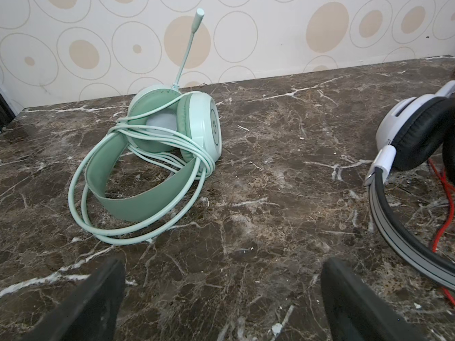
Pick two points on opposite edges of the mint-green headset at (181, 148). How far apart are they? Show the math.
Physical size ≈ 15.0 cm
Opposite edges: (129, 108), (212, 172)
Apparent size = sqrt((212 - 129)^2 + (172 - 108)^2) = 105 px
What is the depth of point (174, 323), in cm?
20.7
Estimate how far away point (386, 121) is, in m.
0.31
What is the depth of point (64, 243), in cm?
27.1
